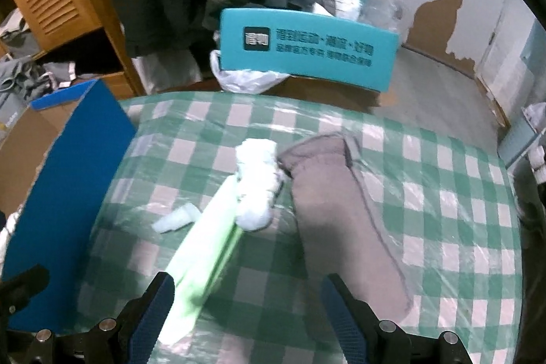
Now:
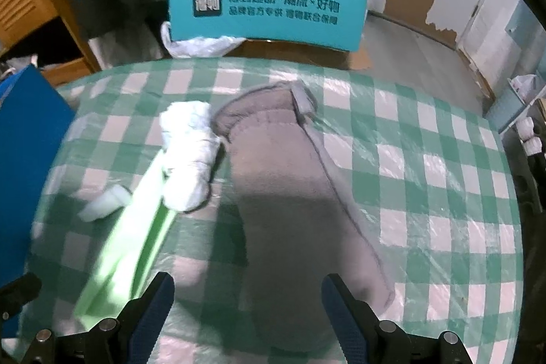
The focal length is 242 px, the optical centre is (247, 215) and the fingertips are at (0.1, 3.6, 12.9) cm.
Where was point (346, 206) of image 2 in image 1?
[380, 233]
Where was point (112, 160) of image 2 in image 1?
[180, 180]
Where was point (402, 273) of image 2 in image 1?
[418, 287]
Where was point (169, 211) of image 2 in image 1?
[237, 229]
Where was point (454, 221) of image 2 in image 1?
[463, 247]
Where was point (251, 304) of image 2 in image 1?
[303, 309]
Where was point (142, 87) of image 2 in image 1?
[205, 116]
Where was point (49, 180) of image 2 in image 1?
[113, 190]
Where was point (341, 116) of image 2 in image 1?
[376, 157]
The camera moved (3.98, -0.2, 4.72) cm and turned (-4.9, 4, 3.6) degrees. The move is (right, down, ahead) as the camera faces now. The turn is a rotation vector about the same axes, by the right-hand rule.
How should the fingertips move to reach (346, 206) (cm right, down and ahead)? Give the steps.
Same point in image 1: (380, 233)
Lens distortion: too large to triangulate
Estimated depth ~ 17.4 cm
Right of the camera ~ 7.6 cm
Down from the camera ~ -0.7 cm
Offset = (right, down, depth) - fingertips = (7.6, -0.7, 17.4) - (0.1, 3.6, 12.9) = (7.5, -4.3, 4.5) cm
Between the fingers? no
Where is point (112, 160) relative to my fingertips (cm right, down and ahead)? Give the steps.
Same point in image 1: (180, 180)
Lens distortion: too large to triangulate
Estimated depth ~ 21.7 cm
Right of the camera ~ -14.0 cm
Down from the camera ~ -5.6 cm
Offset = (right, down, depth) - fingertips = (-14.0, -5.6, 21.7) - (0.1, 3.6, 12.9) = (-14.1, -9.2, 8.8) cm
Between the fingers? no
